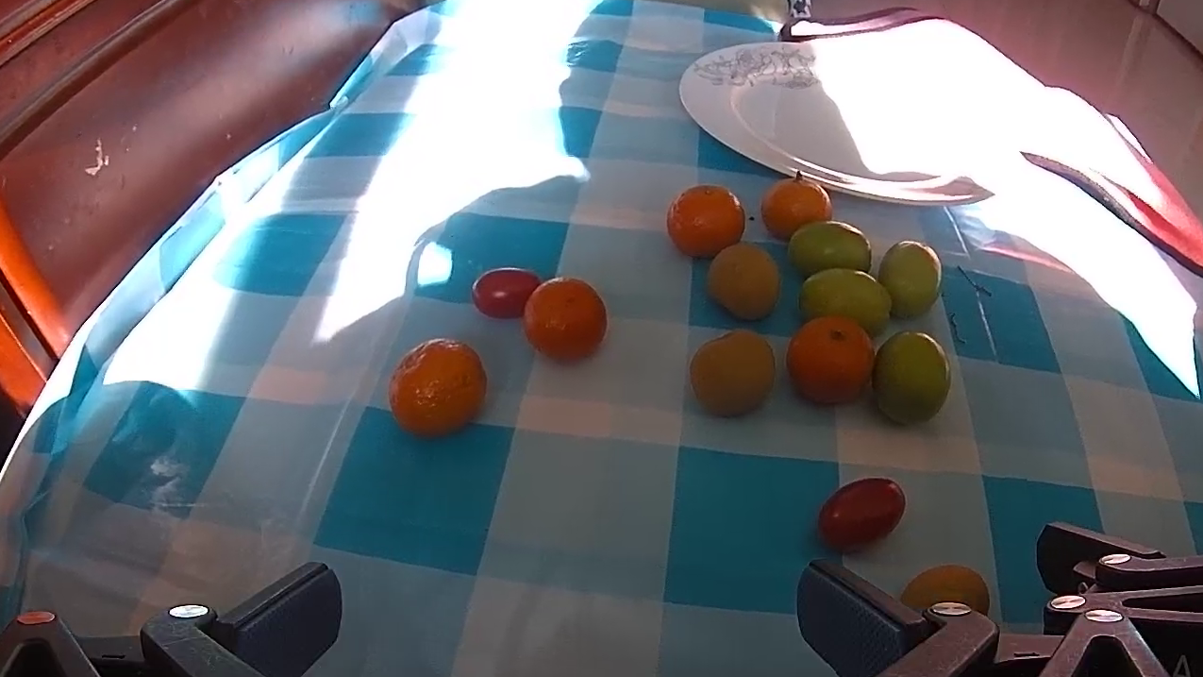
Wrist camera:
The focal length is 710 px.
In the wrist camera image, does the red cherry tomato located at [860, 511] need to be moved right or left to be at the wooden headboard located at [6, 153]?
left
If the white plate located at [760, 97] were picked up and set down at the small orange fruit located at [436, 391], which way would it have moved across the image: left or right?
left
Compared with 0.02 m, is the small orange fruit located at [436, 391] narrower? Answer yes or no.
no
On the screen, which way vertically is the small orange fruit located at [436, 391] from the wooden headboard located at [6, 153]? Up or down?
down
